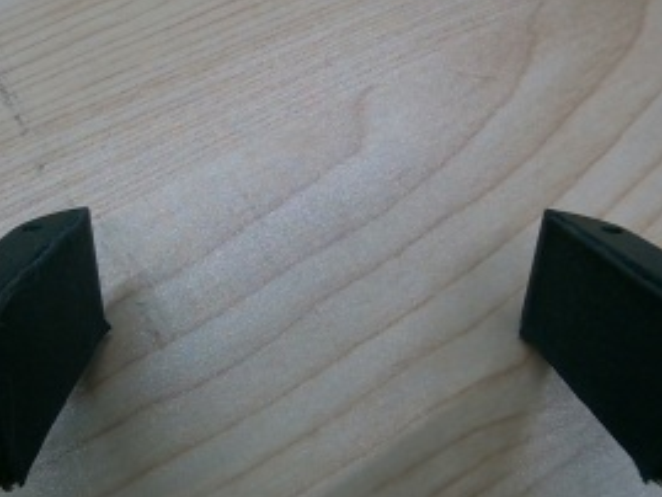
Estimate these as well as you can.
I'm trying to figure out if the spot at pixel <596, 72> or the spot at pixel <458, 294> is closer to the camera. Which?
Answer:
spot at pixel <458, 294>
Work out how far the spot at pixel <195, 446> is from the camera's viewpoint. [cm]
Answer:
9.1
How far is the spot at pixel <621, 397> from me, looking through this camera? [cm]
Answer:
7.6
